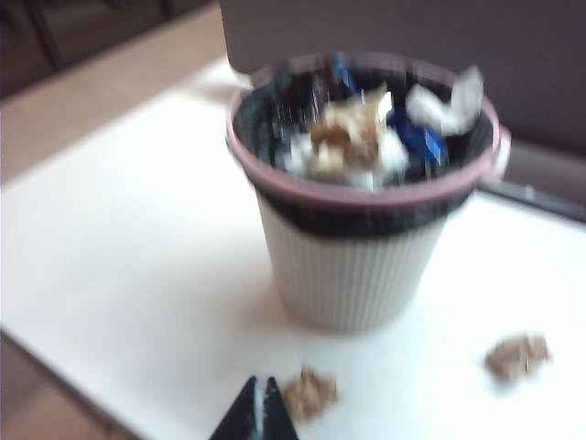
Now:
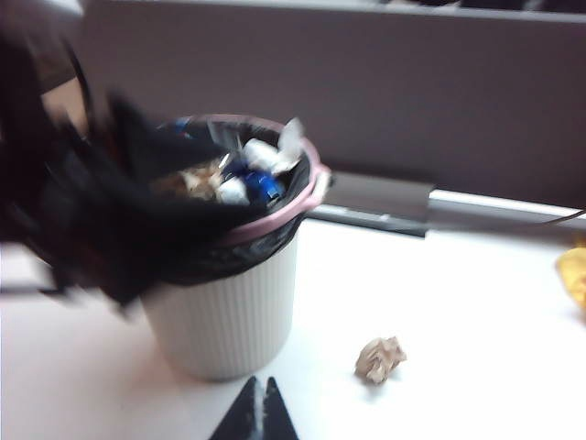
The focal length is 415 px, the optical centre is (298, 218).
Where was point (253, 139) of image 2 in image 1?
[418, 87]
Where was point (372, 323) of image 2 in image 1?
[509, 311]
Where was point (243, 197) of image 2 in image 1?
[402, 158]
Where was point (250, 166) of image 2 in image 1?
[414, 121]
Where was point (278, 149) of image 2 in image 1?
[450, 105]
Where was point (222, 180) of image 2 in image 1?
[381, 134]
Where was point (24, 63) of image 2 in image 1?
moved
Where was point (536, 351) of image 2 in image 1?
out of view
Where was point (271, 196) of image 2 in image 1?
[436, 161]
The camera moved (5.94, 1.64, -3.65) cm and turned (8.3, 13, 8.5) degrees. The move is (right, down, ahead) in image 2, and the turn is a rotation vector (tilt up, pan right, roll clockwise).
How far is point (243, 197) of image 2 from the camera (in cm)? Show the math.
In image 1: (402, 158)
Lens distortion: small
With the camera's turn undone = (402, 158) rotated by (-8.3, -13, -8.5) degrees = (300, 212)
Disparity in x = 300 − 243 = 57 px
Pixels from centre = 300 − 298 = 2 px
Depth = (focal length × move right − pixels from centre × move ahead) / disparity = (415 × 5.94 − 2 × (-3.65)) / 57 = (2465.1 − (-7.3)) / 57 = 2472.4 / 57 = 43.4 cm
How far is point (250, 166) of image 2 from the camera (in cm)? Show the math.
In image 1: (414, 121)
Lens distortion: small
With the camera's turn undone = (414, 121) rotated by (-8.3, -13, -8.5) degrees = (305, 177)
Disparity in x = 305 − 250 = 55 px
Pixels from centre = 305 − 298 = 7 px
Depth = (focal length × move right − pixels from centre × move ahead) / disparity = (415 × 5.94 − 7 × (-3.65)) / 55 = (2465.1 − (-25.55)) / 55 = 2490.65 / 55 = 45.3 cm
